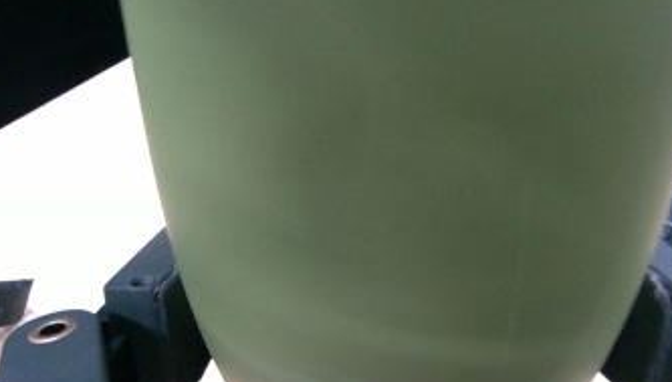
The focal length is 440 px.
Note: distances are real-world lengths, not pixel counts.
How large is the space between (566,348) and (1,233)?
0.347m

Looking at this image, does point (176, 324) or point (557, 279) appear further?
point (176, 324)

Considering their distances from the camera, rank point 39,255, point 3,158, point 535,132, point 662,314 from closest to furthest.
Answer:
1. point 535,132
2. point 662,314
3. point 39,255
4. point 3,158

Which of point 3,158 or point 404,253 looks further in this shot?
point 3,158

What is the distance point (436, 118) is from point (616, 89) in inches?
0.66

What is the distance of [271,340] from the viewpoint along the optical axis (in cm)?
5.9

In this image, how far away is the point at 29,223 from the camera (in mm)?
300

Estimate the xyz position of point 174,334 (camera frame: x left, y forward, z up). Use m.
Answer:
(0.027, 0.073, -0.024)

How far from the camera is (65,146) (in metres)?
0.357

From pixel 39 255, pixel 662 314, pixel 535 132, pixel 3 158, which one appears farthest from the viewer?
pixel 3 158

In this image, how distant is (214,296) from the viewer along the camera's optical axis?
0.061 meters

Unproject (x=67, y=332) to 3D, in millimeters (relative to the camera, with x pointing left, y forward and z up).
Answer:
(39, 65, -21)

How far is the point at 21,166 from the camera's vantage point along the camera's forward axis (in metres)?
0.344

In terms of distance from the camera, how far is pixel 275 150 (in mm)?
46

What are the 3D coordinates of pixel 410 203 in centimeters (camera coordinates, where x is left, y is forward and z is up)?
(-0.8, 4.5, -0.1)

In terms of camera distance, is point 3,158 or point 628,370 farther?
point 3,158

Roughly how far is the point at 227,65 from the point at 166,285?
42mm

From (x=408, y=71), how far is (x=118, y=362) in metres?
0.062

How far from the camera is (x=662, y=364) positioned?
65mm

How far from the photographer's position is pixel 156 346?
72 millimetres

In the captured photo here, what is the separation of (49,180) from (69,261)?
0.089 meters

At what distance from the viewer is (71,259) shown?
275mm

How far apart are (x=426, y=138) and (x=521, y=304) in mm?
24
